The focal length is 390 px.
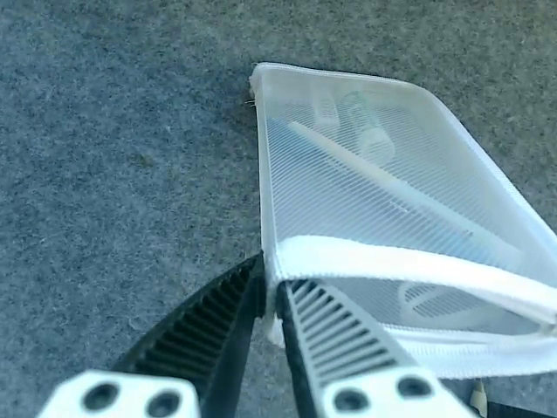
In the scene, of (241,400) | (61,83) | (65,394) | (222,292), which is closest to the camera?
(65,394)

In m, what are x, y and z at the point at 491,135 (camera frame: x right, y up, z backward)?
(0.155, 0.054, -0.290)

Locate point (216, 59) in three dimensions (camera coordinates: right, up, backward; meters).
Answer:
(-0.046, 0.110, -0.292)

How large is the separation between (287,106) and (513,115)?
0.172m

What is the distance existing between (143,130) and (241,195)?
84 millimetres

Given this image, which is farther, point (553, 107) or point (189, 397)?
point (553, 107)

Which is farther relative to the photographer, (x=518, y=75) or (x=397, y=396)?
(x=518, y=75)

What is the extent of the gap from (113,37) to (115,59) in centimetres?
1.8

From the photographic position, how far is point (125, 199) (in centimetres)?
27.1

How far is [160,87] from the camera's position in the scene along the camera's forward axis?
28.6 cm

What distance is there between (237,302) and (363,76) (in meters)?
0.227

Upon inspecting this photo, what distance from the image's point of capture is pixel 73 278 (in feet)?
0.852

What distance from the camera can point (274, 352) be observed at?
0.257 metres

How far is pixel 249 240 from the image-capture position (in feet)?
0.881

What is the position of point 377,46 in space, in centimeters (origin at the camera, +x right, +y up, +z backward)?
(7.5, 12.3, -29.9)

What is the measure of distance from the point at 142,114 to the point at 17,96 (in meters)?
0.090

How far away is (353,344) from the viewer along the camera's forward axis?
89 millimetres

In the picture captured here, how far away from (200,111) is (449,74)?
18.7 centimetres

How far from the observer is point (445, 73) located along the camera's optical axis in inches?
11.70

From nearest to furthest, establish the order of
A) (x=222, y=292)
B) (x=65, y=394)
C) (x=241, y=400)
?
(x=65, y=394) < (x=222, y=292) < (x=241, y=400)

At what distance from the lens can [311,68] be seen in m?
0.293

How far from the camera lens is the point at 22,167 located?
0.893 ft

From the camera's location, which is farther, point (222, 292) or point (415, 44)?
point (415, 44)
